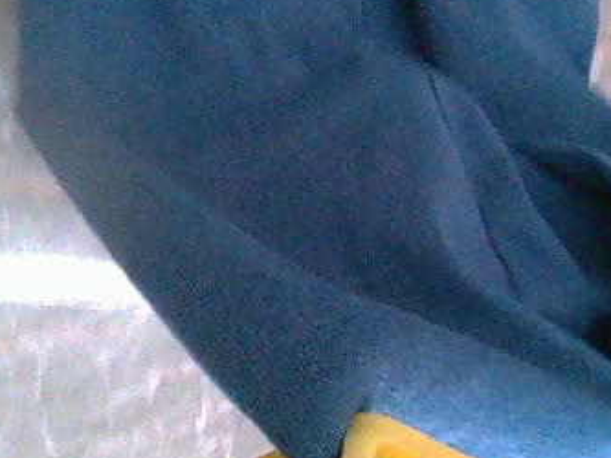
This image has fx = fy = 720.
Query: Compute the depth of the surface at (369, 140) in camera coordinates.
(A) 8.3 inches
(B) 58.8 inches
(C) 30.7 inches
(D) 16.0 inches
Result: (A) 8.3 inches
Query: Which of the surface at (608, 66) or the surface at (202, 130) is the shorter distance from the camera?
(A) the surface at (202, 130)
(B) the surface at (608, 66)
Result: (A) the surface at (202, 130)
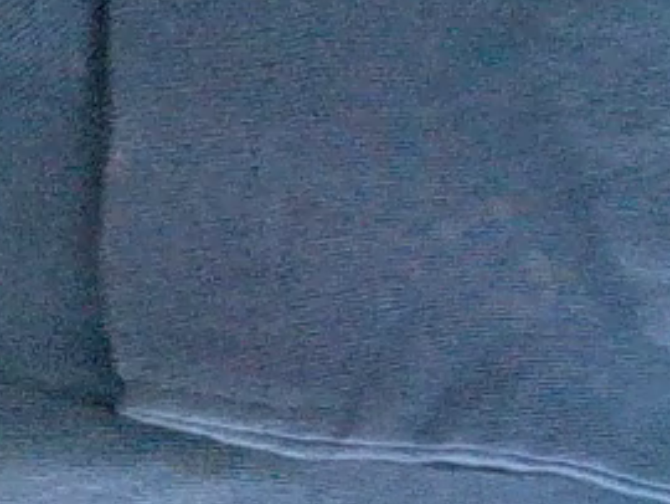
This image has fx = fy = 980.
Query: Compute the depth of the surface at (517, 172) in camera coordinates.
(A) 3.1 inches
(B) 5.6 inches
Result: (B) 5.6 inches
Query: Which of the surface at (8, 463) or the surface at (656, 405) is the shorter distance from the camera?
(A) the surface at (656, 405)
(B) the surface at (8, 463)
Result: (B) the surface at (8, 463)
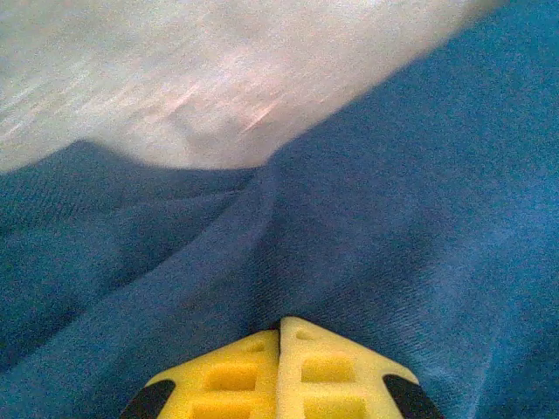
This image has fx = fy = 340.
Query: Compute the depth of the surface at (499, 391) in camera coordinates.
(A) 2.6 inches
(B) 3.8 inches
Result: (B) 3.8 inches
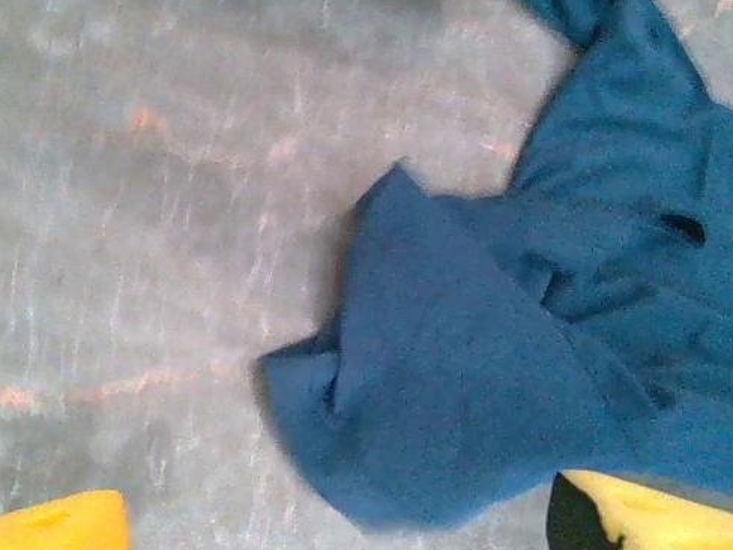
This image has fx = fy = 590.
Query: Compute the depth of the surface at (99, 152) in camera coordinates.
(A) 11.2 inches
(B) 22.8 inches
Result: (A) 11.2 inches
